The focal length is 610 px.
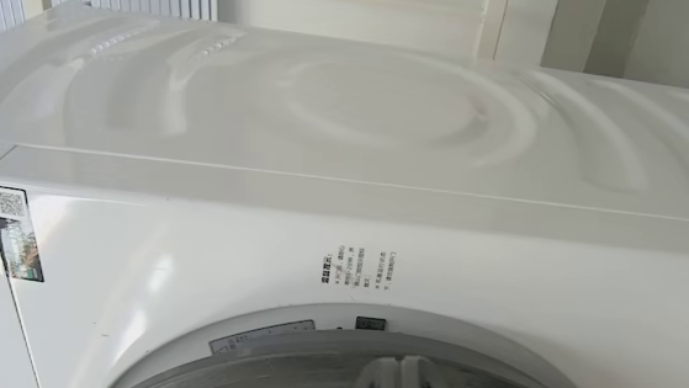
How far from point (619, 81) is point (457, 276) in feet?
1.520

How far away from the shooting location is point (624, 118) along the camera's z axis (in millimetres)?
608

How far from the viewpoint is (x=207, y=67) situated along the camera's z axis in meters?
0.599

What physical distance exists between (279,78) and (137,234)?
257mm

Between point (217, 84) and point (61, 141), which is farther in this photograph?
point (217, 84)

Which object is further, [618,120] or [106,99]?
[618,120]

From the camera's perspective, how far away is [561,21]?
3.810 feet

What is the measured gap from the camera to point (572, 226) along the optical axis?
399 mm

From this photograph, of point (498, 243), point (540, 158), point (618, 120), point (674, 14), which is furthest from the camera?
point (674, 14)

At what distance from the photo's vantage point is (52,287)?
0.414 metres

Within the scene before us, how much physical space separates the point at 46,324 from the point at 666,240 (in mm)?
433

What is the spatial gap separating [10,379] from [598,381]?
1.460ft

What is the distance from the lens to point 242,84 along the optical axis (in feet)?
1.868

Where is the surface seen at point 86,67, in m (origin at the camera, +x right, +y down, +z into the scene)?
(-0.225, -0.110, 0.562)

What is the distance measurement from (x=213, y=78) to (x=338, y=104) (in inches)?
4.67

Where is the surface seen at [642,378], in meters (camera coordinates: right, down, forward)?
(0.224, 0.137, 0.426)

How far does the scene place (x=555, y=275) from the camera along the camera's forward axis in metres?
0.389

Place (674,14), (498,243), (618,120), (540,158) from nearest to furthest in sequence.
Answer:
(498,243)
(540,158)
(618,120)
(674,14)

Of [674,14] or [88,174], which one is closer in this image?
[88,174]

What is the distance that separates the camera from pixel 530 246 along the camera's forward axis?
382 mm

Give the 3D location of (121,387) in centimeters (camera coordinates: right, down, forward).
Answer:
(-15.3, 13.3, 40.9)

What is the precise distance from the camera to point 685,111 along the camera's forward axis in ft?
2.146

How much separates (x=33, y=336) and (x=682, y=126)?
0.615 meters
